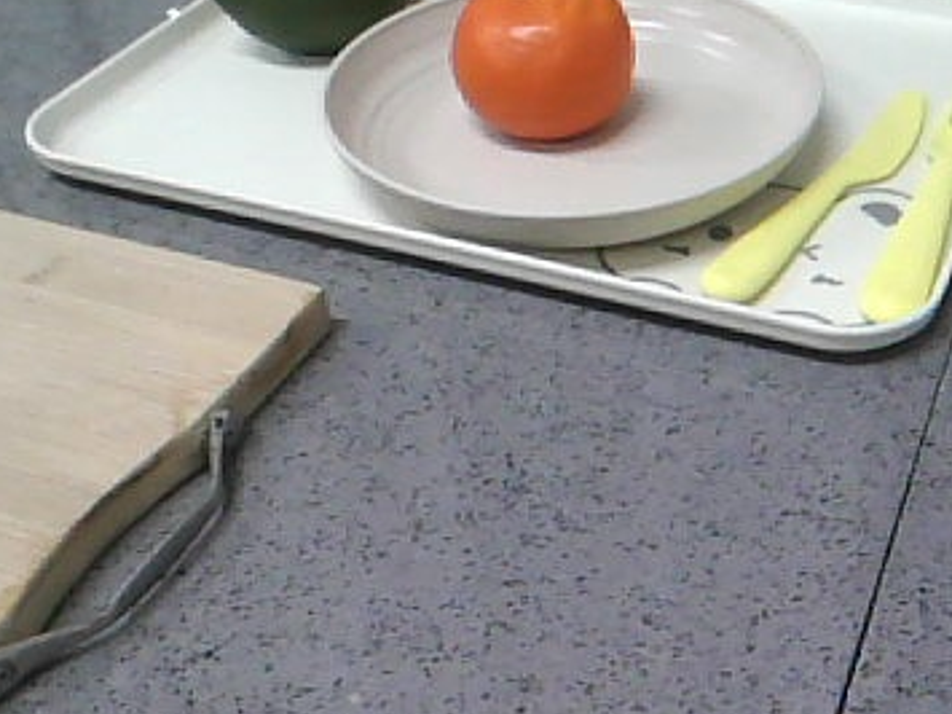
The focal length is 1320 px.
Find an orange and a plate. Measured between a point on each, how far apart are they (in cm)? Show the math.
Orange: pixel (543, 46), depth ≈ 49.8 cm
Plate: pixel (728, 92), depth ≈ 57.0 cm
Difference in the image plane ≈ 7.6 cm
Depth difference = 57.0 − 49.8 = 7.2 cm
Straight-line distance = √(difference in the image plane² + depth difference²) = √(7.6² + 7.2²) = 10.5 cm
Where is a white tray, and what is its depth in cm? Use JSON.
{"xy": [197, 114], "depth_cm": 56.9}
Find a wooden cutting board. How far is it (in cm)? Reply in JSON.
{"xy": [1, 382], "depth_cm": 42.1}
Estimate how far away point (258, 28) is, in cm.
58.2
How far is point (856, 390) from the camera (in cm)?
43.3
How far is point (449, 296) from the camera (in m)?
0.477
